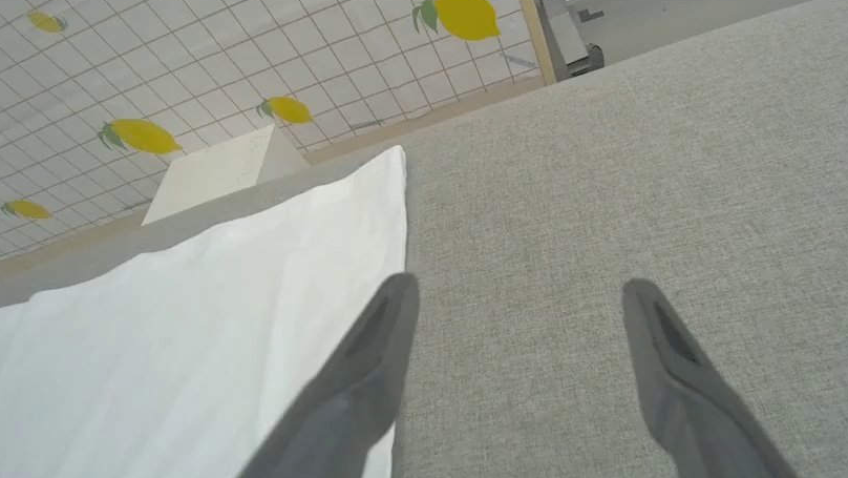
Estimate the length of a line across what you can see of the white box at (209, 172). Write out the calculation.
Physical size: about 23.6 cm
Edges: (156, 191), (292, 145)
Apparent size = sqrt((292 - 156)^2 + (191 - 145)^2) = 144 px
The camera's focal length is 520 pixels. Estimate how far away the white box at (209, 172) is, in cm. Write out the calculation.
Depth = focal length * physical size / apparent size = 520 * 23.6 / 144 = 85.2 cm
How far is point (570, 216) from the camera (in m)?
0.25
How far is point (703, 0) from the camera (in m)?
0.89
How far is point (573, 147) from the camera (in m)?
0.28
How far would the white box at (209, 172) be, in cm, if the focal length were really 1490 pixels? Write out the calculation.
Depth = focal length * physical size / apparent size = 1490 * 23.6 / 144 = 244.2 cm
